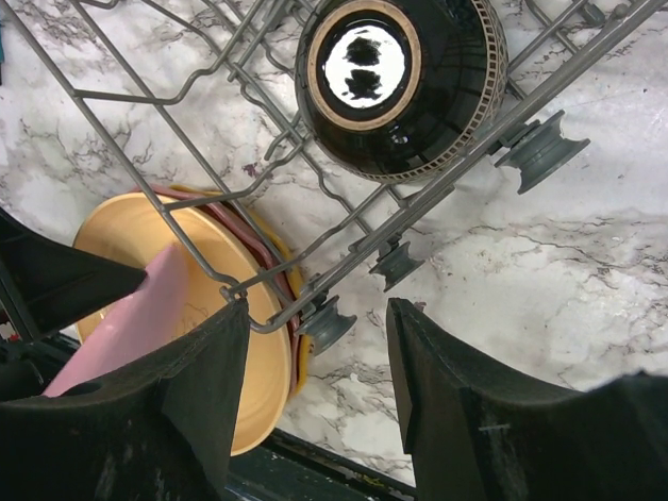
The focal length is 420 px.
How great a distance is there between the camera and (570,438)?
0.135 feet

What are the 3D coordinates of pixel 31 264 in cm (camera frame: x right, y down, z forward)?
(-18.9, 0.9, 25.8)

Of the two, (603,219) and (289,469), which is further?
(289,469)

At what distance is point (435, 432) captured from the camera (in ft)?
0.28

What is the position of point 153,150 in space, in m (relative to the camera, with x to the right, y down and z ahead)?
(-0.145, -0.081, 0.335)

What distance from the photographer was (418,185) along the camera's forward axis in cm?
25.3

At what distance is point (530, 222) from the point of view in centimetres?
23.0

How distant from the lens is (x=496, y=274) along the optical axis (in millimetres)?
244

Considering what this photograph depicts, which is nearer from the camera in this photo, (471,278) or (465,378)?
(465,378)

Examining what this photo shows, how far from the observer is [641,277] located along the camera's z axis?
213 mm

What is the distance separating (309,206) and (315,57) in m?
0.11

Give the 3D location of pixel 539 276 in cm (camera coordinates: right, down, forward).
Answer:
(11.6, 1.4, 23.4)

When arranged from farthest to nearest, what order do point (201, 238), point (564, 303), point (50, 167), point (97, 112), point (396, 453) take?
point (50, 167), point (97, 112), point (396, 453), point (201, 238), point (564, 303)

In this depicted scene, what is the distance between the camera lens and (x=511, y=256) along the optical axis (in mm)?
238

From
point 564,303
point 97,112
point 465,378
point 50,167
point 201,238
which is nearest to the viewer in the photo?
point 465,378

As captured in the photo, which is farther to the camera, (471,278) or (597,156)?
(471,278)

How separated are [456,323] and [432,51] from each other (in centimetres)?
16.2

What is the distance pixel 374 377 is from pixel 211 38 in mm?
264

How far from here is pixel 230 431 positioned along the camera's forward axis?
12.2 centimetres

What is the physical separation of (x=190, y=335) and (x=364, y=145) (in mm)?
120

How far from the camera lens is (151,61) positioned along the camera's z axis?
31.7 centimetres

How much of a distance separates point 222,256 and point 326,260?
70mm

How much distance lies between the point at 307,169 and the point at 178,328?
0.528ft
